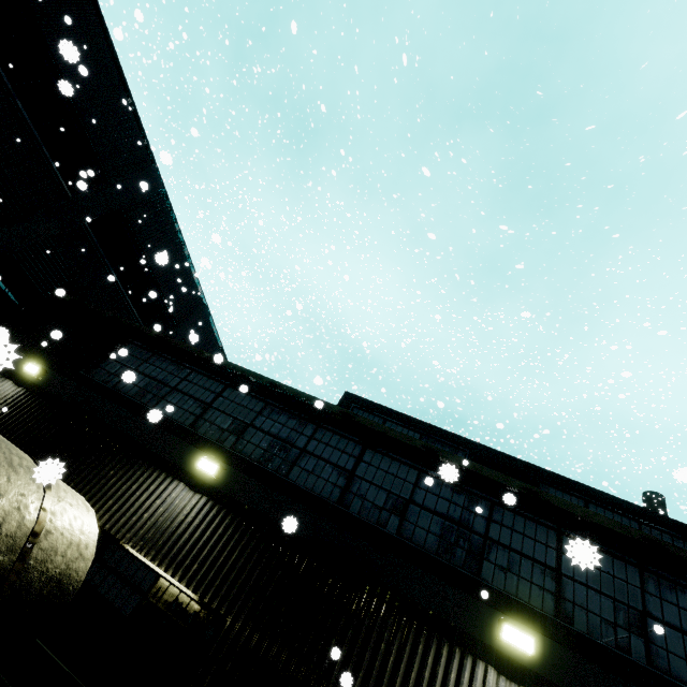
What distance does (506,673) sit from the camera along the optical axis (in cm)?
486

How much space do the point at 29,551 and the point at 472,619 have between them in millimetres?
5916

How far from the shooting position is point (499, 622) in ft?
17.1

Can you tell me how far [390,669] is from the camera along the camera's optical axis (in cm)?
491

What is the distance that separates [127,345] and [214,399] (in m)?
3.66

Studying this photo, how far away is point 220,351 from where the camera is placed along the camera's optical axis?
24531 mm

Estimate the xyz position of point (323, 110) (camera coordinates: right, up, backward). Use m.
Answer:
(-0.45, 5.28, -7.77)

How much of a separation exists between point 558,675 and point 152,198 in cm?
2054

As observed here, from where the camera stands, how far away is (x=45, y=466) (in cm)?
204

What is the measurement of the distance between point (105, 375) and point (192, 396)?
105 inches

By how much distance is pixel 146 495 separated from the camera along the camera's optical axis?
6.73 metres

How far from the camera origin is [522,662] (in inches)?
195

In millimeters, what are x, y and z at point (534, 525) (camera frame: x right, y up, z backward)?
(3538, -3379, -6379)

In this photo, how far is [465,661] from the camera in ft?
16.3

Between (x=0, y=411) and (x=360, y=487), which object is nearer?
(x=360, y=487)

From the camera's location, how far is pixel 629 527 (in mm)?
6051

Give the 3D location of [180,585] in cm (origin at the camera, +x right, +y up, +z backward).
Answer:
(-270, -402, -571)

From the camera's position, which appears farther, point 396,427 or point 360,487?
point 396,427

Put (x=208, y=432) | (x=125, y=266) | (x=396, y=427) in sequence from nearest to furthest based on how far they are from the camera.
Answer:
(x=208, y=432) < (x=396, y=427) < (x=125, y=266)

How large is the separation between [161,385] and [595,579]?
989cm

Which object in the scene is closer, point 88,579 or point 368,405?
point 88,579

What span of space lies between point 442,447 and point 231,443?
654 cm

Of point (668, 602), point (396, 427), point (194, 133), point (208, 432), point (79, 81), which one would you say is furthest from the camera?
point (79, 81)
